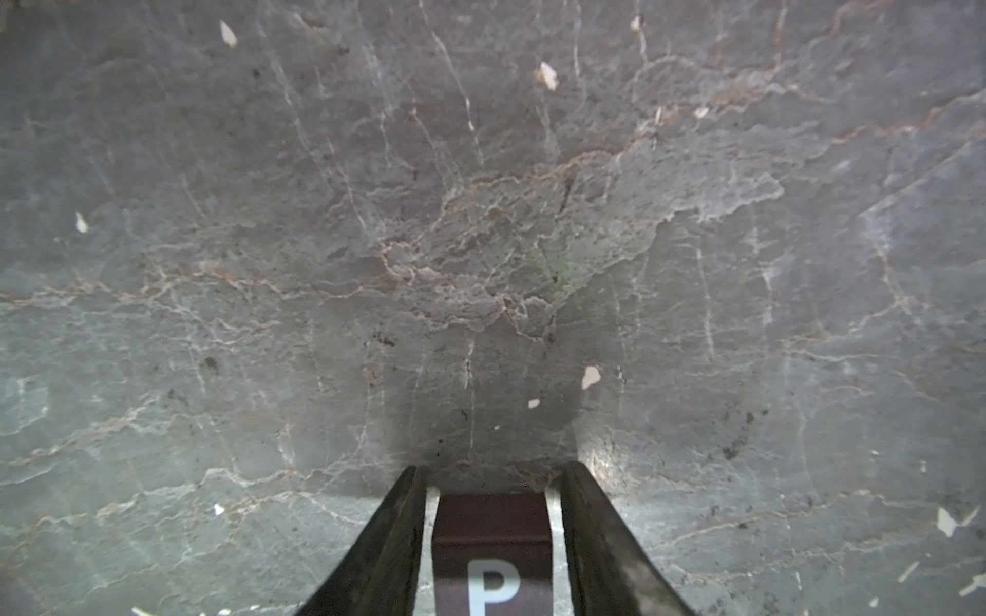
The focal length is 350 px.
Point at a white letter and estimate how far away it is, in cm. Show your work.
Position in the image: (484, 565)
Edge pixels: (468, 587), (519, 586)
Apparent size = sqrt((519 - 468)^2 + (587 - 586)^2) = 51 px
Actual size ≈ 1.3 cm
Distance = focal length * actual size / apparent size = 350 * 1.3 / 51 = 8.9 cm
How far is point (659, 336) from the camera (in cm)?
8.8
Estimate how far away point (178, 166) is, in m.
0.08
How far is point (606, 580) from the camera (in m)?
0.06
